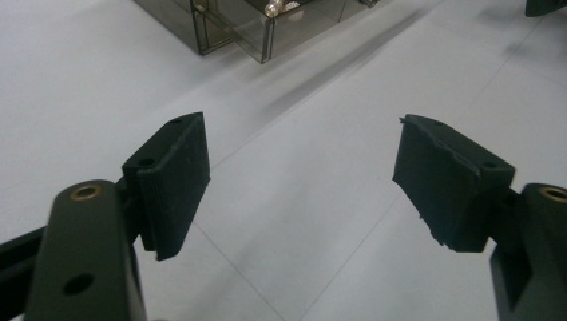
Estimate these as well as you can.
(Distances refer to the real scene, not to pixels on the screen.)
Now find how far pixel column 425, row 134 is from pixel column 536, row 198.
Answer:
3.4 cm.
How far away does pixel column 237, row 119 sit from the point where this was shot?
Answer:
20.0 cm.
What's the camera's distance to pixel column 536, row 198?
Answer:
6.8 cm.
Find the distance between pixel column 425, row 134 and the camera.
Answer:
9.3 cm.
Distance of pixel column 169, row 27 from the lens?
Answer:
24.3 cm.
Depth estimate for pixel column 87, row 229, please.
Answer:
6.1 cm.
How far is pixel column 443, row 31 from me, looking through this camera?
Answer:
28.8 cm.
